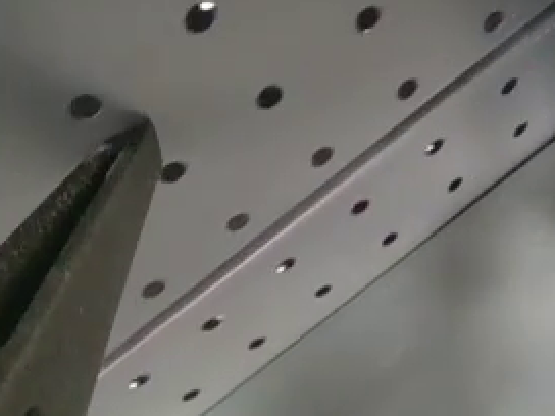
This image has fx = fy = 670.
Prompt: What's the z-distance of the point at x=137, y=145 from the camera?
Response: Around 122 millimetres.

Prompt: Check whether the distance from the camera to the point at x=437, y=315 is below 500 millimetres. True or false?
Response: true

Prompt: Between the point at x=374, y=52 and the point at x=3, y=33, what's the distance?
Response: Roughly 71 millimetres.

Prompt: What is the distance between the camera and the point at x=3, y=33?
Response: Around 102 millimetres.

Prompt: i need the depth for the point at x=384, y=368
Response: It's about 196 millimetres away.

